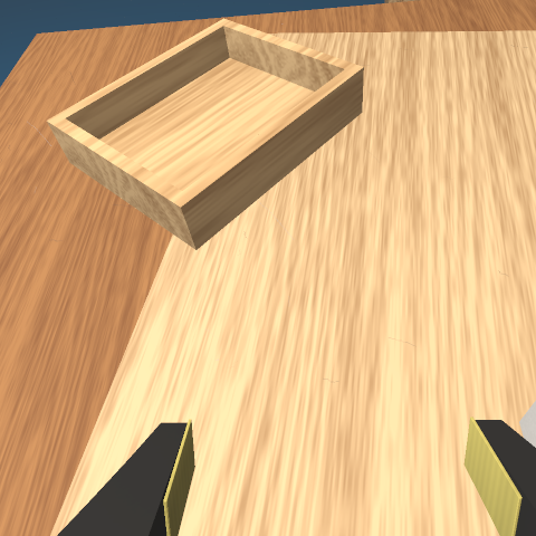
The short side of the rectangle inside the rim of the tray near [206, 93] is 9 centimeters.
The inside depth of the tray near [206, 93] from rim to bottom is 2 centimeters.
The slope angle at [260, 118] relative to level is 0 deg.
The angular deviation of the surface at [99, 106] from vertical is 1 deg.
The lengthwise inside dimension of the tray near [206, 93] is 12 centimeters.
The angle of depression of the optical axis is 51 deg.
